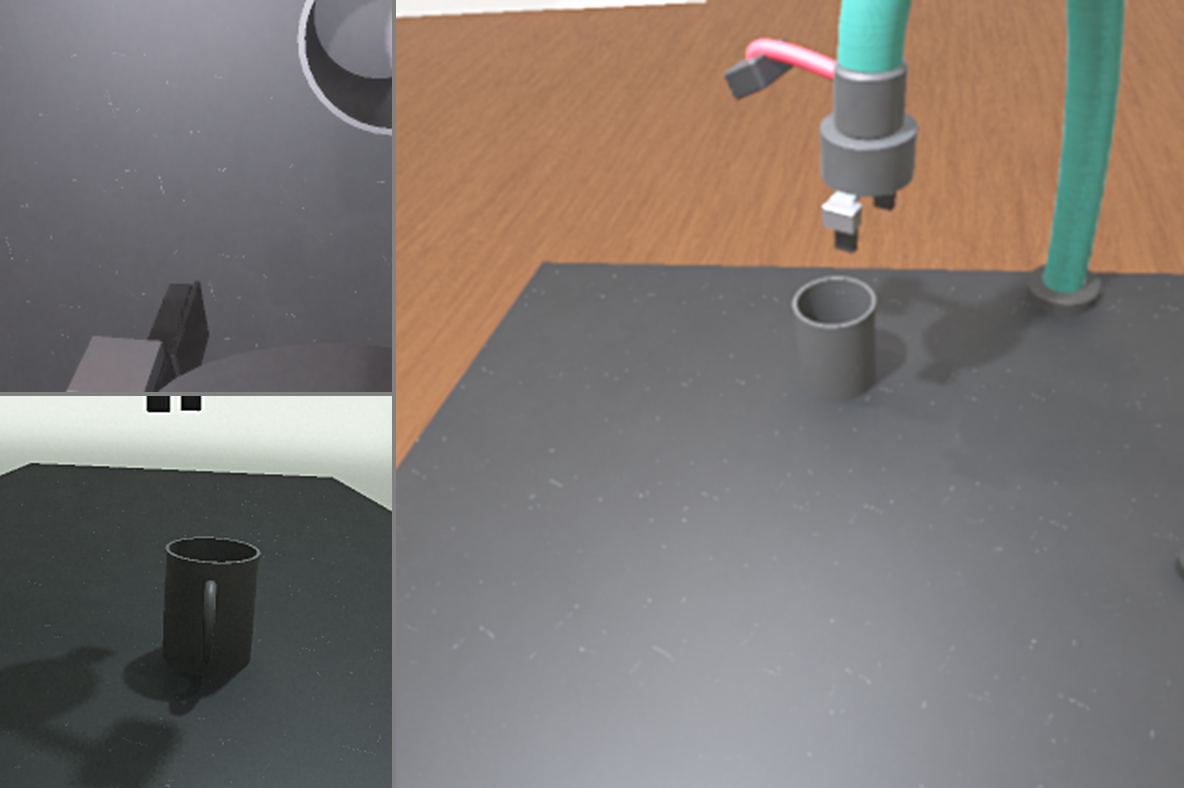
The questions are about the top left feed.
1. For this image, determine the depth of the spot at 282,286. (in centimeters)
41 cm
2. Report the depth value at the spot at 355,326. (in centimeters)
42 cm
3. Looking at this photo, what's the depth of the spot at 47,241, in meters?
0.45 m
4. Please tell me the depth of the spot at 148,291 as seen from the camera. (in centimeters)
45 cm
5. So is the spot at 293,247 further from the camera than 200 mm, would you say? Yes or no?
Yes
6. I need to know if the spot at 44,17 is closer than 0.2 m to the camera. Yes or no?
No
